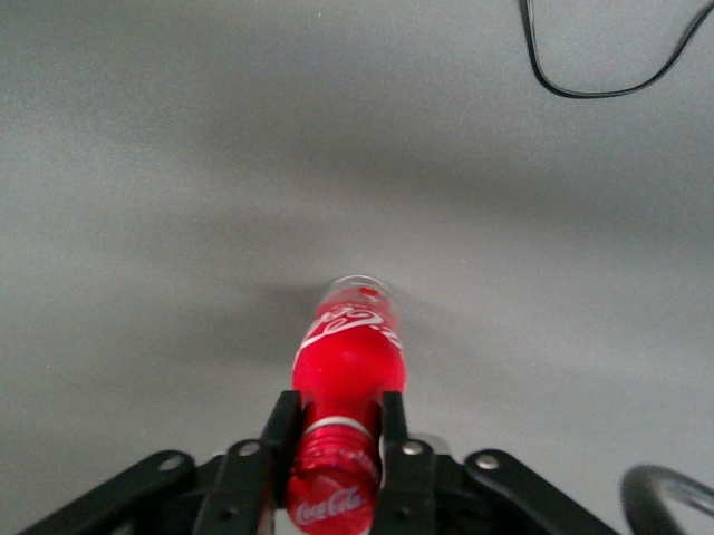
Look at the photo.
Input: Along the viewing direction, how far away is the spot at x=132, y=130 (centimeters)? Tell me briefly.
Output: The distance from the camera to the spot at x=132, y=130 is 27.8 cm.
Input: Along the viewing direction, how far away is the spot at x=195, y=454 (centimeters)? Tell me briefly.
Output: The distance from the camera to the spot at x=195, y=454 is 31.8 cm.
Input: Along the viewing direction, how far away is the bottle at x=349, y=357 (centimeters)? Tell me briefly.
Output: The distance from the camera to the bottle at x=349, y=357 is 15.8 cm.
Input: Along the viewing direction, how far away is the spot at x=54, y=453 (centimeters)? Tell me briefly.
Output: The distance from the camera to the spot at x=54, y=453 is 31.9 cm.
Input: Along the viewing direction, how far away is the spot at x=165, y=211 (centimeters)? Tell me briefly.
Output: The distance from the camera to the spot at x=165, y=211 is 28.7 cm.
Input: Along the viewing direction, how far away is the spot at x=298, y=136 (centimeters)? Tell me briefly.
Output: The distance from the camera to the spot at x=298, y=136 is 27.8 cm.
